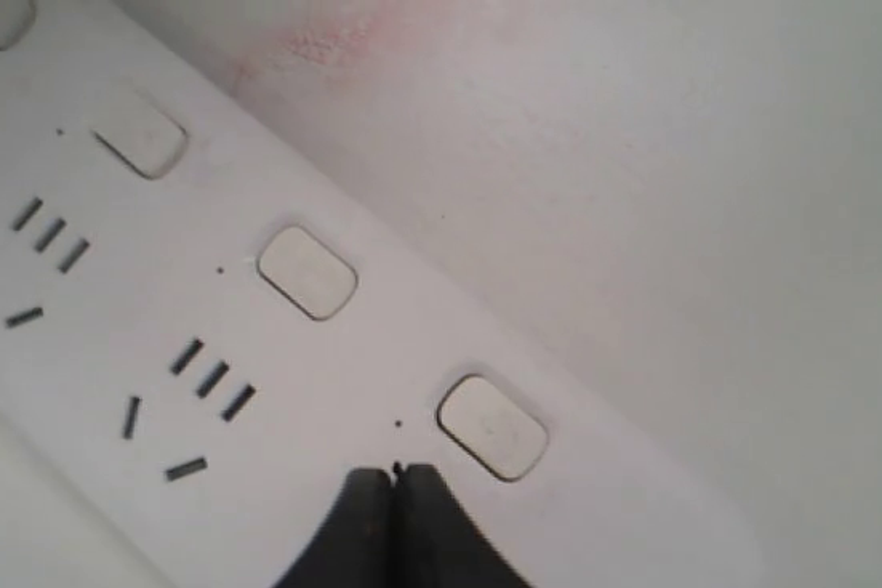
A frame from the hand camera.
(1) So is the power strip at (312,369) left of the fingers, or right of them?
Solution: Left
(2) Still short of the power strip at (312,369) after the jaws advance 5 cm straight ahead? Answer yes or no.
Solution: No
